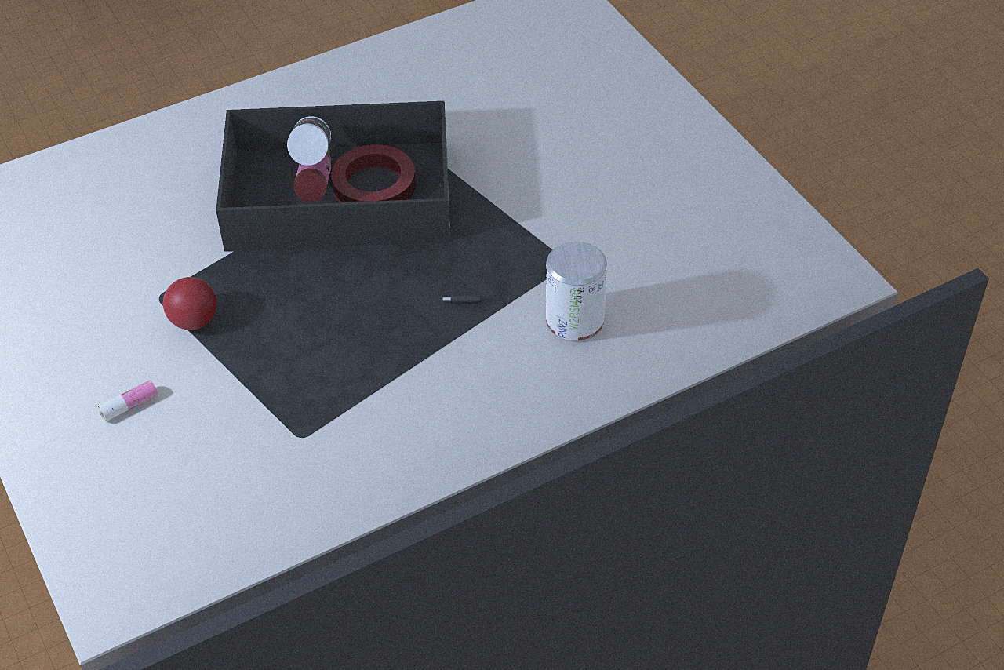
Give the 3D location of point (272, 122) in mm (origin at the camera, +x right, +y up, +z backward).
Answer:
(-318, 294, -2181)

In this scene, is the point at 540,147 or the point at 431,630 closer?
the point at 431,630

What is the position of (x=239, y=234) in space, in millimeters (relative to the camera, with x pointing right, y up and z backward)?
(-344, 132, -2067)

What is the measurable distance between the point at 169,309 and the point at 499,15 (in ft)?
2.532

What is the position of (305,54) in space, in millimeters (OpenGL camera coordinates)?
(-451, 644, -3616)

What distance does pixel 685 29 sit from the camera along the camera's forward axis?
365.8 cm

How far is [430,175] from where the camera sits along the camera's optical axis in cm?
217.8

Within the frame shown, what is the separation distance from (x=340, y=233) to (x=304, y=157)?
0.371ft

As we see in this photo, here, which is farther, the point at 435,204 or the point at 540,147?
the point at 540,147

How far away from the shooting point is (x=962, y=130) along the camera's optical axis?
3410 mm

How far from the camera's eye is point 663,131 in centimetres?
223.8

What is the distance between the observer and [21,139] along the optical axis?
3435 mm

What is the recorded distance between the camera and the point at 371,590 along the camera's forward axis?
5.388 feet

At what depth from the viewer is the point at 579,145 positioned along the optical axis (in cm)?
222.1

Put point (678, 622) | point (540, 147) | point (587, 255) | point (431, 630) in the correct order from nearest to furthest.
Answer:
point (431, 630) → point (587, 255) → point (678, 622) → point (540, 147)

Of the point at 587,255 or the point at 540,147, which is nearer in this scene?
the point at 587,255

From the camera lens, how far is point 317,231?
2070mm

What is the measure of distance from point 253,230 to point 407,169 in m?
0.233

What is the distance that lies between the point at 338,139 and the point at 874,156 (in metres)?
1.544

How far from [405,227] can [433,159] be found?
0.167m

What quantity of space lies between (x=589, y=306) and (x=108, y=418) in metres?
0.597

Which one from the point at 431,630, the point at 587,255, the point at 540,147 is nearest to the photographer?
the point at 431,630

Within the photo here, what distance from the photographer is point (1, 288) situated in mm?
2052
